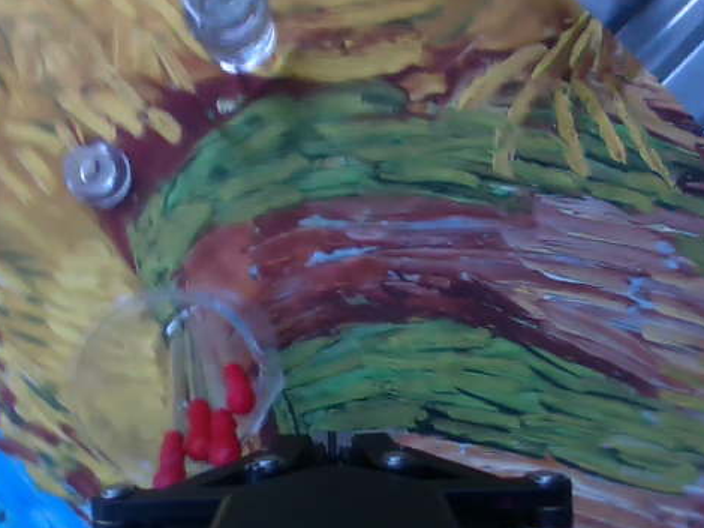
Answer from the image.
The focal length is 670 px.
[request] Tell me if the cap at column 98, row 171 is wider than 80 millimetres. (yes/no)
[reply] No.
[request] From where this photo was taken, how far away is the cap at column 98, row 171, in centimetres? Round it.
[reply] 40 centimetres.
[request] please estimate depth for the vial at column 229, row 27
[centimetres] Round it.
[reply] 34 centimetres.
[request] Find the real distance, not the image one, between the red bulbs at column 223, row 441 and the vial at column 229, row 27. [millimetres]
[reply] 200 millimetres.
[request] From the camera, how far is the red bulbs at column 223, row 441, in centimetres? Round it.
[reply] 29 centimetres.
